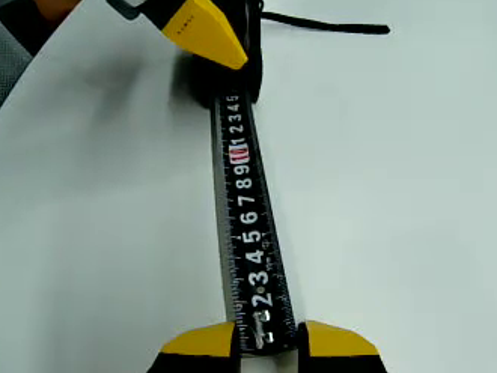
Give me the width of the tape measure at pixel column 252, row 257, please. 2.5 centimeters
